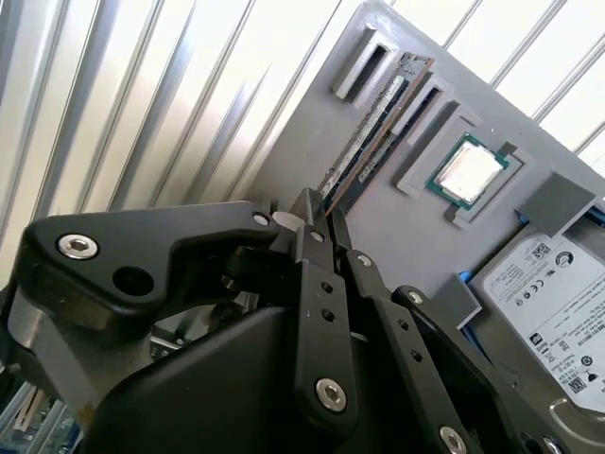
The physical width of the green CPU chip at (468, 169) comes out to 1.5 inches.
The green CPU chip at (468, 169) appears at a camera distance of 8.7 inches.
